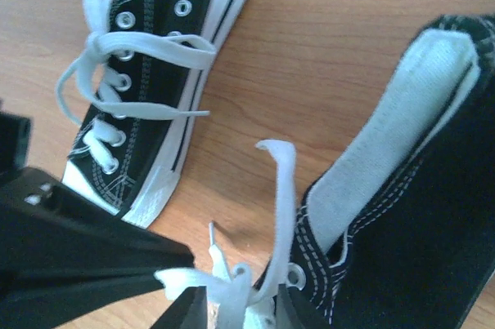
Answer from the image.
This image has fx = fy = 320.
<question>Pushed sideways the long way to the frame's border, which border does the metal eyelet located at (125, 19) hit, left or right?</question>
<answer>Right.</answer>
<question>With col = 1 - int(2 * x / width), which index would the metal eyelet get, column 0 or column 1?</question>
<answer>Column 1.</answer>
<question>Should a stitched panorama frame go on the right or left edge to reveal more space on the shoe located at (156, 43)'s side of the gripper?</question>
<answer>Left.</answer>
